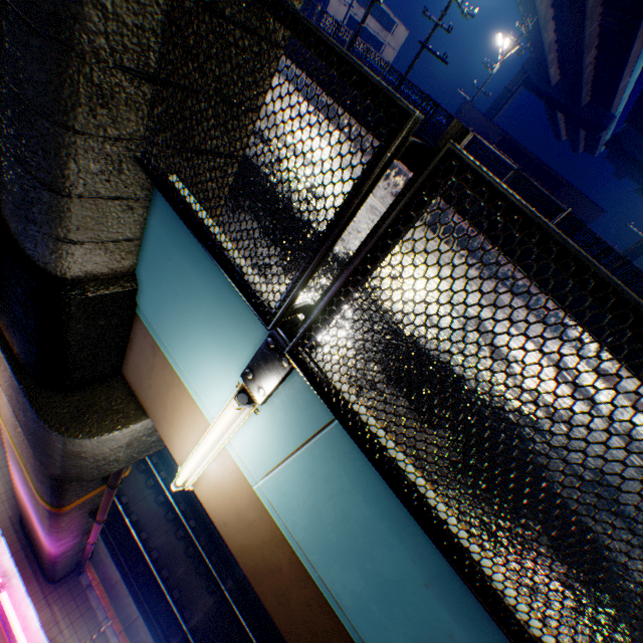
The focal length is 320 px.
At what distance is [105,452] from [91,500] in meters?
5.01

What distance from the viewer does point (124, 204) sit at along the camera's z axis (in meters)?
2.28

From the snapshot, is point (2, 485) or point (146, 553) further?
point (146, 553)

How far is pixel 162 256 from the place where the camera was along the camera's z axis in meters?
2.51

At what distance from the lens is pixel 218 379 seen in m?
2.48

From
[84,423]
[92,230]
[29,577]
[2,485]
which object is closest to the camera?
[92,230]

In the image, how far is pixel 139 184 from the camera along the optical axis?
2232mm

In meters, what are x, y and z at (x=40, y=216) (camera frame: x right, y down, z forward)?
(-1.87, -0.70, 2.14)

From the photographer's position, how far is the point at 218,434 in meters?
2.50

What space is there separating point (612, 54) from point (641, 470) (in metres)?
43.8

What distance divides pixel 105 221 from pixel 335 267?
3714mm

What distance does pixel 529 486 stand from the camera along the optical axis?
1152 millimetres

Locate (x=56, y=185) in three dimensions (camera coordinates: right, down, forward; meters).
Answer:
(-1.62, -0.83, 1.97)

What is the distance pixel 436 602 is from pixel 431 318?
5.00 m

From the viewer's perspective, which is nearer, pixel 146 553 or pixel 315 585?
pixel 315 585

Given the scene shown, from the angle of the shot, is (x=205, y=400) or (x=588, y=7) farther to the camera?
(x=588, y=7)

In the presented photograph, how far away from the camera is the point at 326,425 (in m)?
1.89

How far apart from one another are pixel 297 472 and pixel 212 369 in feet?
3.28

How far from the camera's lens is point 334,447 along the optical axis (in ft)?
6.24

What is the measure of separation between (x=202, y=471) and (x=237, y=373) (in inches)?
54.4

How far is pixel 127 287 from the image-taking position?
2809 millimetres

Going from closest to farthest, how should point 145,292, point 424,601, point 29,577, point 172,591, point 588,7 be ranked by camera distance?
point 424,601 < point 145,292 < point 29,577 < point 172,591 < point 588,7

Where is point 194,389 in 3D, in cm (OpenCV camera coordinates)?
(-111, 59, 281)
